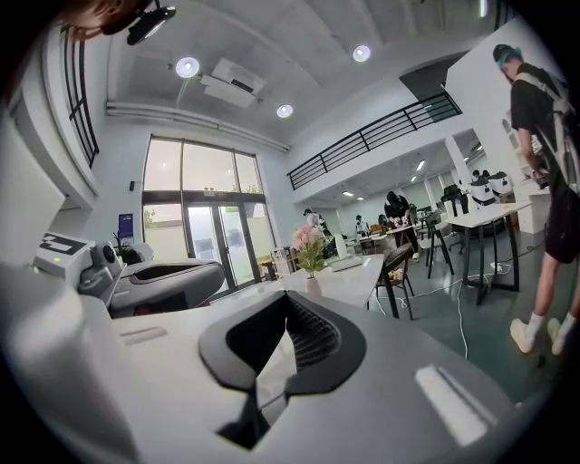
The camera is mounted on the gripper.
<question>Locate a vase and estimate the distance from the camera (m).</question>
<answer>(312, 285), 0.45 m</answer>
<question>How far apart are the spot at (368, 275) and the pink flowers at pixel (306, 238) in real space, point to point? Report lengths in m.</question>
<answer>0.42</answer>
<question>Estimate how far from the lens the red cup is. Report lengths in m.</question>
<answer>no red cup in this image</answer>
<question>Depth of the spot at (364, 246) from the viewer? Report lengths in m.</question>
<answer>3.98</answer>
